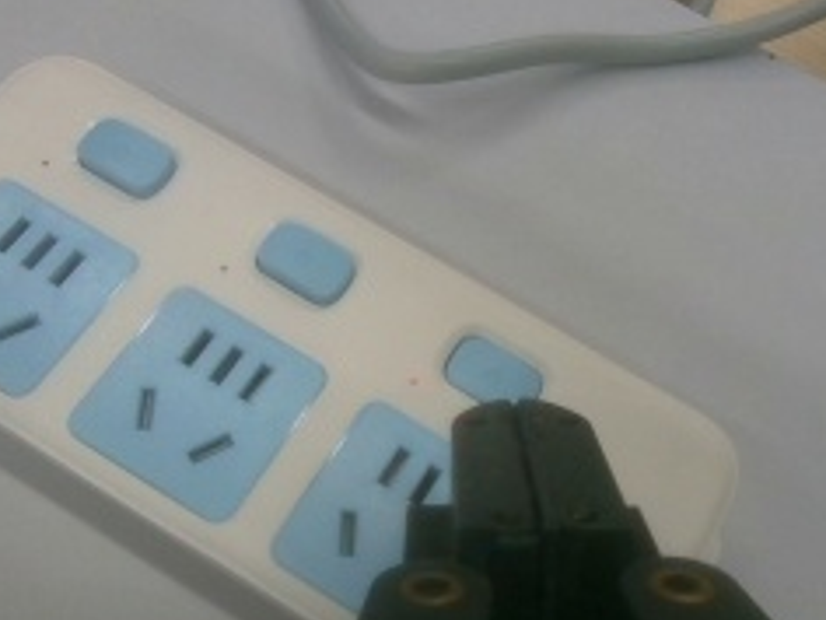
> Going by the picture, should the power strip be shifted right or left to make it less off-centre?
Right
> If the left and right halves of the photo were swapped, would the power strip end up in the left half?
No
